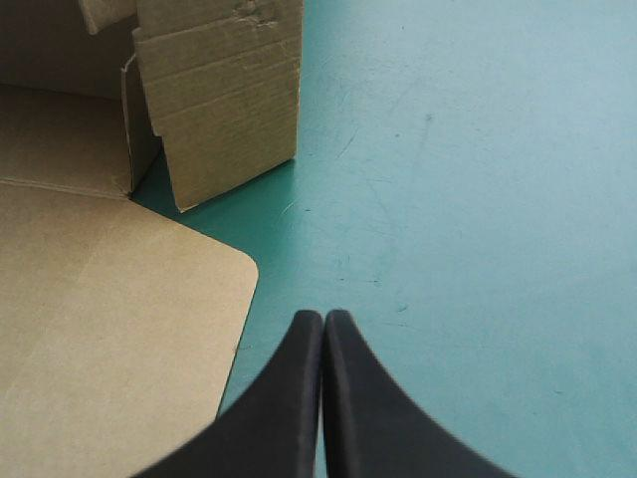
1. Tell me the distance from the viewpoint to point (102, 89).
I'd estimate 38.0 cm.
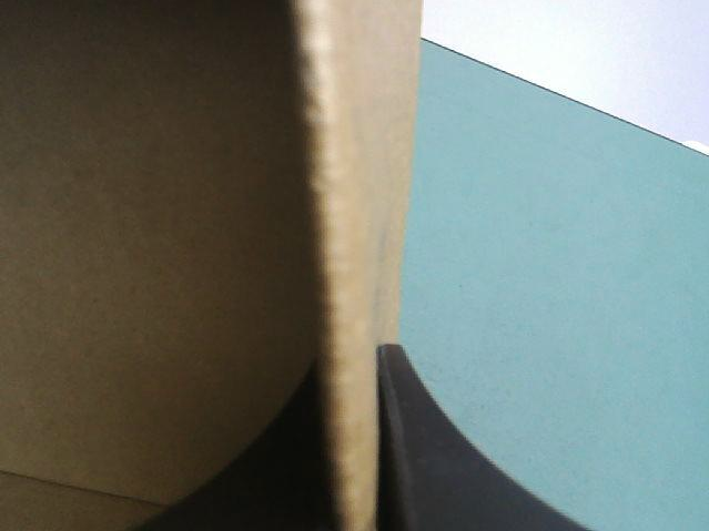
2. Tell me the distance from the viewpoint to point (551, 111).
I'd estimate 49.2 cm.
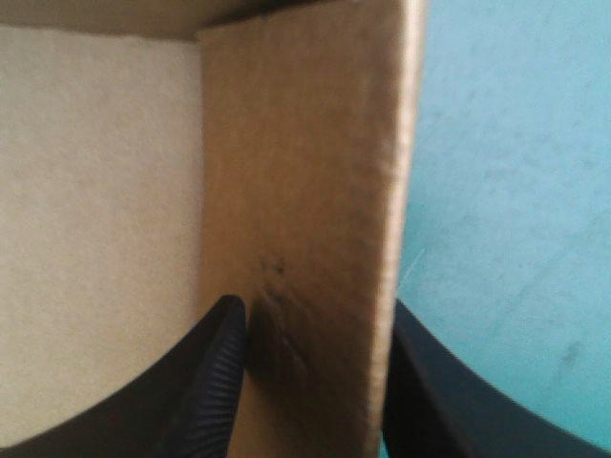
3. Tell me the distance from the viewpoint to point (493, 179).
I'd estimate 17.5 cm.
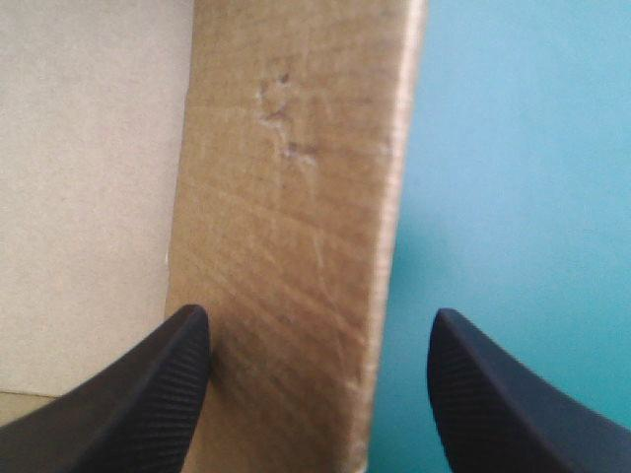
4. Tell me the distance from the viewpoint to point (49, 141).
I'd estimate 17.9 cm.
